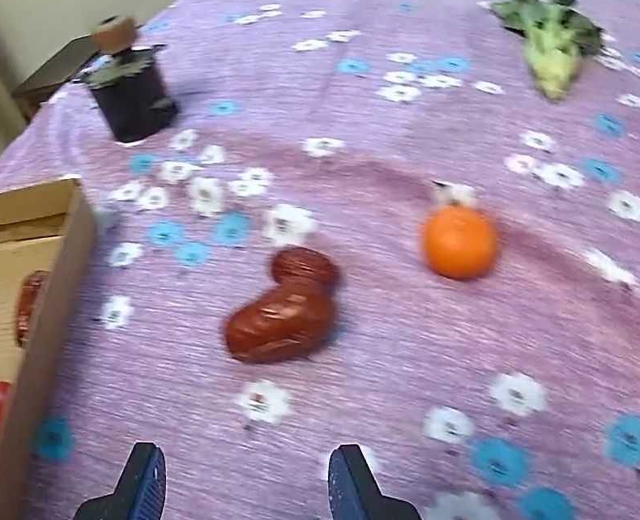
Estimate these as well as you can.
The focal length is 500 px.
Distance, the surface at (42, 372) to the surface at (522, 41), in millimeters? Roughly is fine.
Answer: 428 mm.
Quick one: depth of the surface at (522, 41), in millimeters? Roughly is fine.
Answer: 378 mm.
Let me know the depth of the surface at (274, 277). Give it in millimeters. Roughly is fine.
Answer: 227 mm.
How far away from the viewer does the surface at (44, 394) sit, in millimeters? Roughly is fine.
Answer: 202 mm.
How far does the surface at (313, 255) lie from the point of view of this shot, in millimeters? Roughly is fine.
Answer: 223 mm.
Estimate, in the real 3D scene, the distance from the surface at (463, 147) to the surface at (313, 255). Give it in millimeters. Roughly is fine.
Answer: 129 mm.
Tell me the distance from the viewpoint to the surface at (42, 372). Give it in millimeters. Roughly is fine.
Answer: 202 mm.
